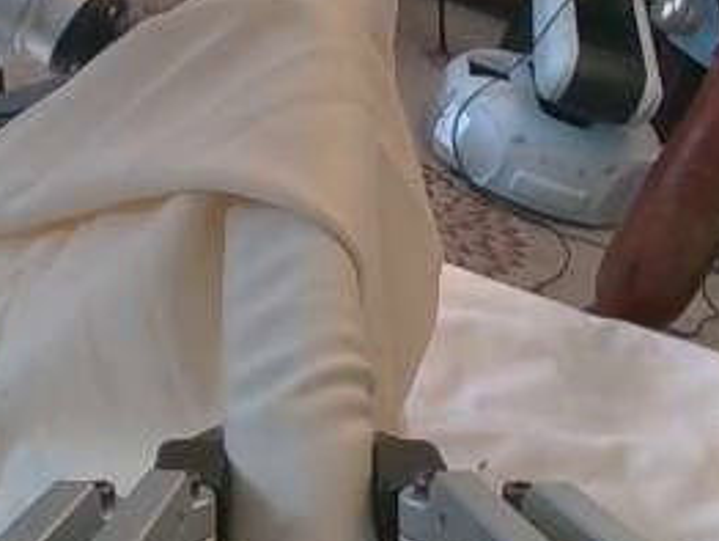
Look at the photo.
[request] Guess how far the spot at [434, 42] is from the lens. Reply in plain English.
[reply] The depth of the spot at [434, 42] is 3417 millimeters.
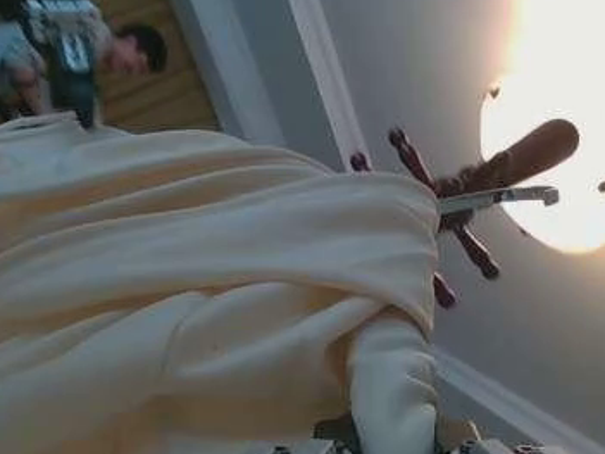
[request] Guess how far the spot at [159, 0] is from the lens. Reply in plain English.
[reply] The depth of the spot at [159, 0] is 4715 millimeters.
